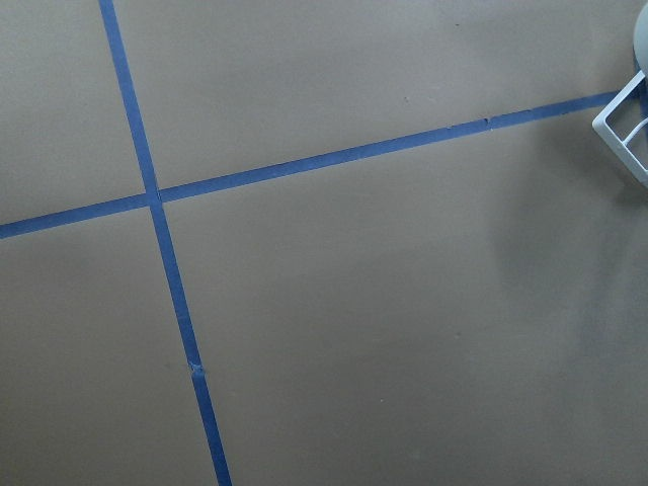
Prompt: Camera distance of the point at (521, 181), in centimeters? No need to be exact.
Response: 38 cm

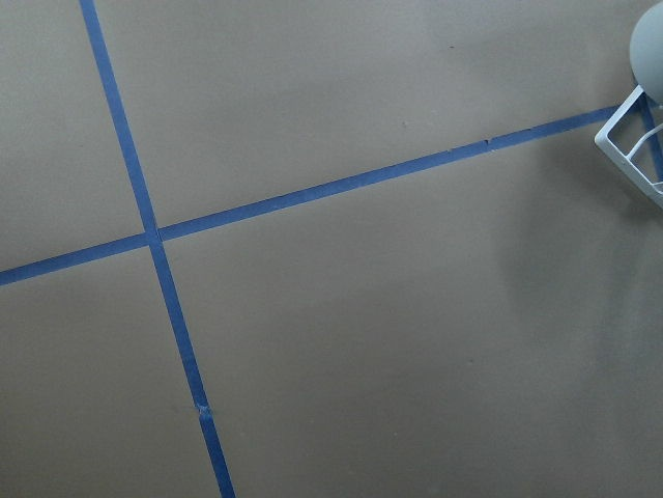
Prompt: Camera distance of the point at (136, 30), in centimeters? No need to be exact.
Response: 36 cm

